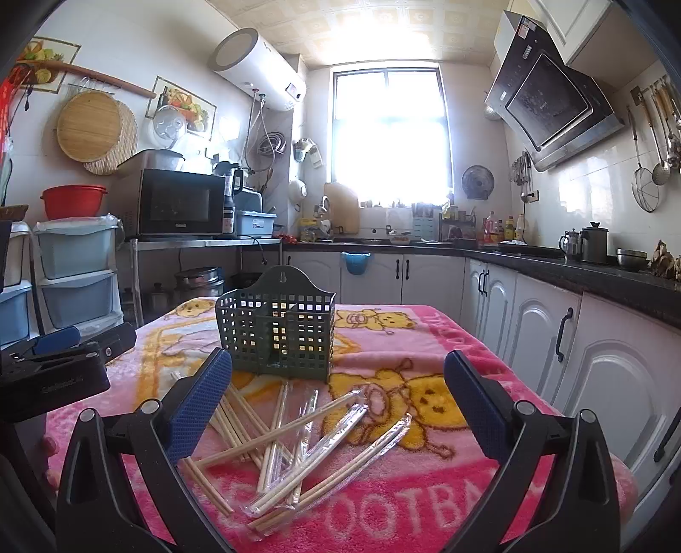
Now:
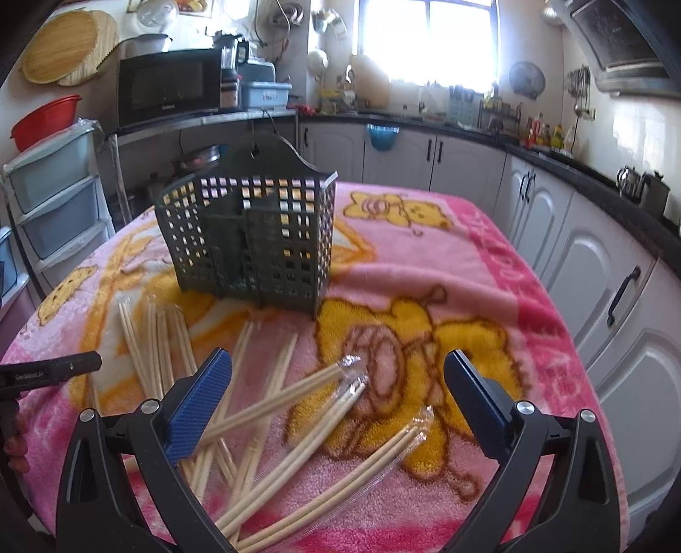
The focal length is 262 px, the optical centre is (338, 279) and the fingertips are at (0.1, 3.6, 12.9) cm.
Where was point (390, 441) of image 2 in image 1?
[387, 432]
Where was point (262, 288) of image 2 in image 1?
[290, 365]
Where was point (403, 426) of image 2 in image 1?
[393, 427]
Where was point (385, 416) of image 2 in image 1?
[382, 423]
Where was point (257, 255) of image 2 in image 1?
[289, 342]
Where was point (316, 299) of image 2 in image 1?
[328, 370]
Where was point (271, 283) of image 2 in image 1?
[298, 361]
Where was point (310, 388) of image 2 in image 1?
[333, 407]
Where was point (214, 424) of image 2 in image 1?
[271, 432]
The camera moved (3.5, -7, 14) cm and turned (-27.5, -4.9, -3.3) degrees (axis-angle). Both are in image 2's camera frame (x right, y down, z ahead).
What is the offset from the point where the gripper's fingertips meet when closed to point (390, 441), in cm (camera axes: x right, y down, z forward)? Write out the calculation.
In image 1: (387, 432)
Lens distortion: large, but it mostly cancels out here
Corrected for the turn = (387, 432) rotated by (27.5, 4.9, 3.3) degrees = (398, 296)
Disparity in y = 296 − 441 = -145 px
Pixels from centre = 296 − 279 = 17 px
Depth = (focal length × move down − pixels from centre × move ahead) / disparity = (262 × (-7) − 17 × 14) / (-145) = (-1834 − 238) / (-145) = -2072 / (-145) = 14.3 cm
Right of the camera ≈ 3.4 cm
Down from the camera ≈ 10.4 cm
From the fingertips = (right, down, depth) − fingertips = (3.4, 10.4, 14.3) − (0.1, 3.6, 12.9) = (3.3, 6.8, 1.4) cm
Between the fingers? no
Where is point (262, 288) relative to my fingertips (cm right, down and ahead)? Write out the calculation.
In image 1: (290, 365)
Lens distortion: too large to triangulate
Estimated depth ≈ 24.7 cm
Right of the camera = (x − centre x) × depth / focal length = (262 − 338) × 24.7 / 262 = -7.2 cm
Down from the camera = (y − centre y) × depth / focal length = (288 − 279) × 24.7 / 262 = 0.8 cm
From the fingertips = (right, down, depth) − fingertips = (-7.2, 0.8, 24.7) − (0.1, 3.6, 12.9) = (-7.3, -2.8, 11.8) cm
Between the fingers? no
